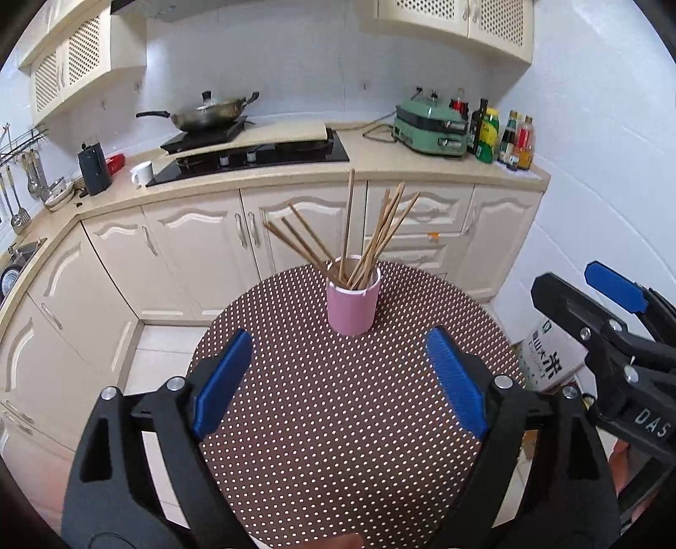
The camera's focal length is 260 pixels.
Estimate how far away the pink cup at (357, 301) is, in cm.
39.5
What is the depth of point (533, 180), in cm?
83.2
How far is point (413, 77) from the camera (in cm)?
102.0
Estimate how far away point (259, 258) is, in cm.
94.6
